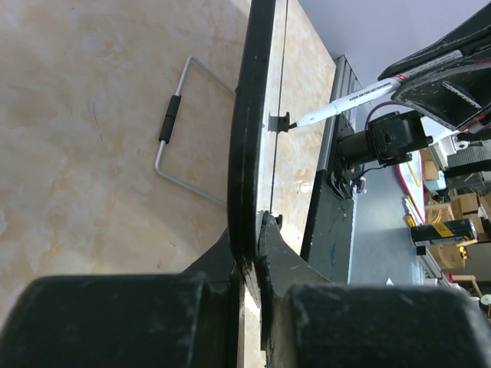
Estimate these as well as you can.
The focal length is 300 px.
Q1. What's the remaining forward stroke to the marker at (389, 84)?
(1) 7 cm
(2) 10 cm
A1. 2

Q2. Where does the marker at (389, 84) sit laterally compared with the fingertips?
(1) left: 9 cm
(2) right: 9 cm
A2. 2

